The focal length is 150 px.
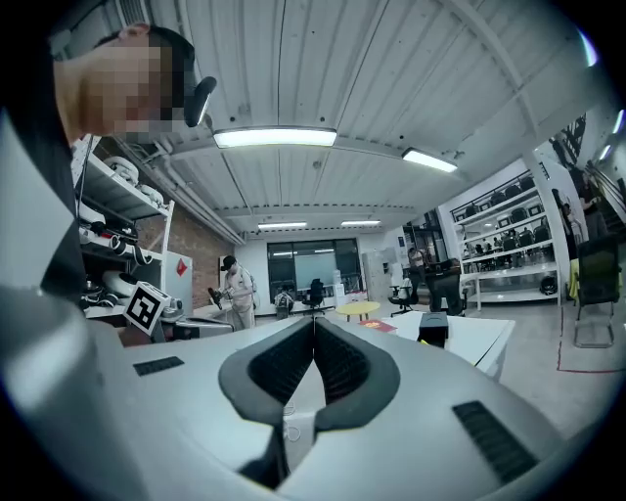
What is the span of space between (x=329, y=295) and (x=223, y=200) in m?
4.390

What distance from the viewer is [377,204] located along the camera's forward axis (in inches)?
152.28

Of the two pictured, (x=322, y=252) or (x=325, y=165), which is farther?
(x=322, y=252)

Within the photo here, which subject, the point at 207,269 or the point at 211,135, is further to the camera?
the point at 207,269

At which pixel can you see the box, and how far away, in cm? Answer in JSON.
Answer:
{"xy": [430, 327], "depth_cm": 57.8}

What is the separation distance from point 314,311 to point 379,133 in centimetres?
474.6

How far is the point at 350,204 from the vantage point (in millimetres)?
3705

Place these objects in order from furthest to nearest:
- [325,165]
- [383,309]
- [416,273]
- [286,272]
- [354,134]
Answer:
[286,272] → [383,309] → [416,273] → [325,165] → [354,134]

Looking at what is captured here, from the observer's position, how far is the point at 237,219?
381.7cm

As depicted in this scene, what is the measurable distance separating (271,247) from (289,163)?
3.494 meters

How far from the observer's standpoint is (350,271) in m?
5.371

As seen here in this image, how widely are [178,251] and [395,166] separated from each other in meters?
4.066

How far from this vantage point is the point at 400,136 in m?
1.636

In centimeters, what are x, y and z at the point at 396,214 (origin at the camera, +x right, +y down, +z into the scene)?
(265.3, -101.9, 431.7)

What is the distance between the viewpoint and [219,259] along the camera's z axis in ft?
11.931

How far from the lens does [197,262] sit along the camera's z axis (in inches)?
100.44

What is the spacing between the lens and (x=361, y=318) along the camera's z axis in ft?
6.479

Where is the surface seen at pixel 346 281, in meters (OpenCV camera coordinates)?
(1.226, 1.270, 5.293)
